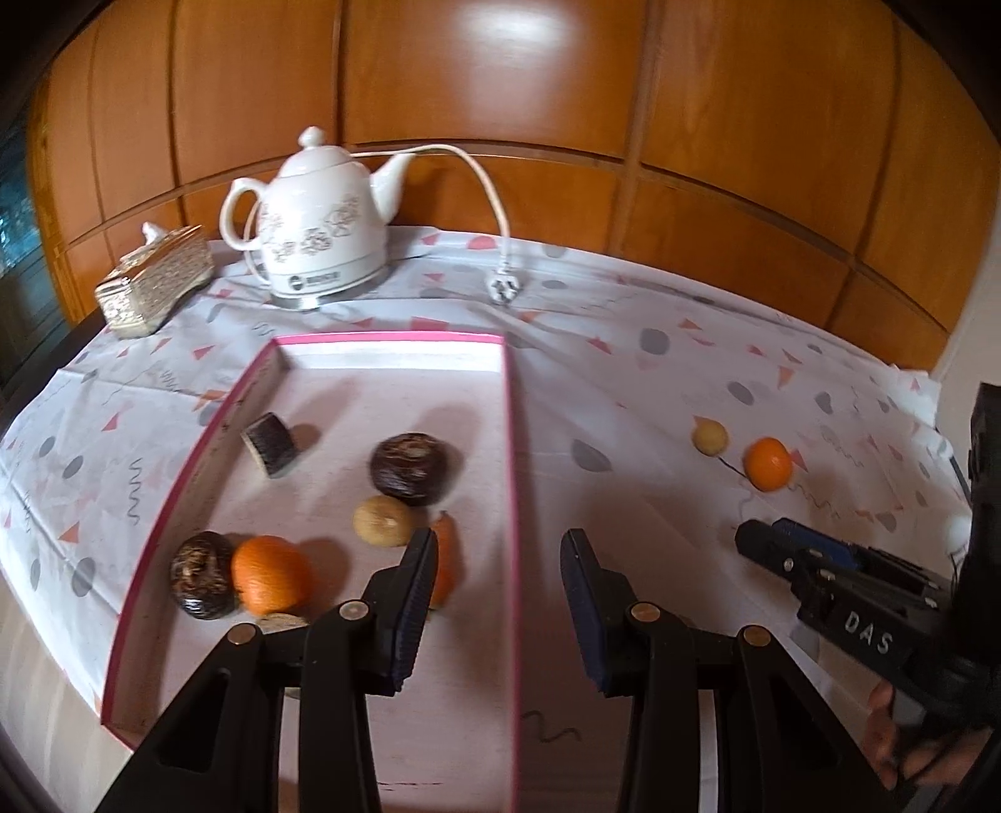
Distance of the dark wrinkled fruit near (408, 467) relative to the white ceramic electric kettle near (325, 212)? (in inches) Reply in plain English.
A straight line from the white ceramic electric kettle near (325, 212) to the dark wrinkled fruit near (408, 467) would be 11.1 inches long.
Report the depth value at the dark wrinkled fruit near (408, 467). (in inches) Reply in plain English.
In camera coordinates, the dark wrinkled fruit near (408, 467) has a depth of 7.3 inches.
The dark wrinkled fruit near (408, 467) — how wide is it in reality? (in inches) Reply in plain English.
The real width of the dark wrinkled fruit near (408, 467) is roughly 1.6 inches.
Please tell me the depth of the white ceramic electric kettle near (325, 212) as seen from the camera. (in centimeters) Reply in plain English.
The white ceramic electric kettle near (325, 212) appears at a camera distance of 29.7 centimeters.
